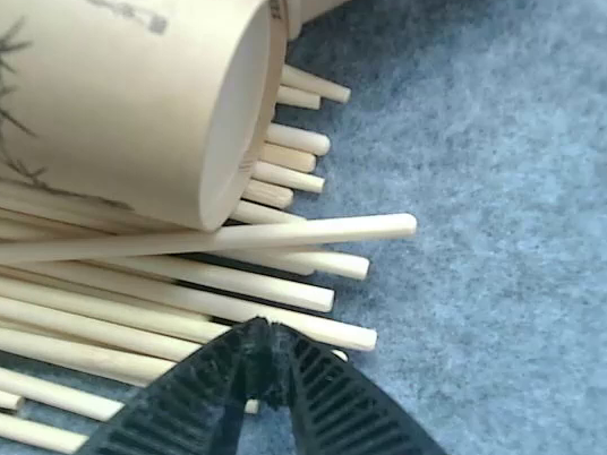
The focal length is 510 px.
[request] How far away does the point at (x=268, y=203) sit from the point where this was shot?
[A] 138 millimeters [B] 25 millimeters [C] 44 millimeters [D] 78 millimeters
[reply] [A]
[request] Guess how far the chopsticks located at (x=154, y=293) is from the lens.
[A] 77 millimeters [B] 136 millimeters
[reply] [B]
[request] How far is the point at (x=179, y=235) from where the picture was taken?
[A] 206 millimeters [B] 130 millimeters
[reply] [B]
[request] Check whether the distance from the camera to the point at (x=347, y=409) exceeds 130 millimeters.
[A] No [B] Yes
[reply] [A]
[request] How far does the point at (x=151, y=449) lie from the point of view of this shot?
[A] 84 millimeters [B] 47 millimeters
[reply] [A]
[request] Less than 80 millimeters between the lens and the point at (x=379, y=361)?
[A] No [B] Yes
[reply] [A]
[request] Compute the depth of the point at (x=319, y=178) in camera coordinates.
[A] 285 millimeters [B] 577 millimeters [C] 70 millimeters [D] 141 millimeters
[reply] [D]
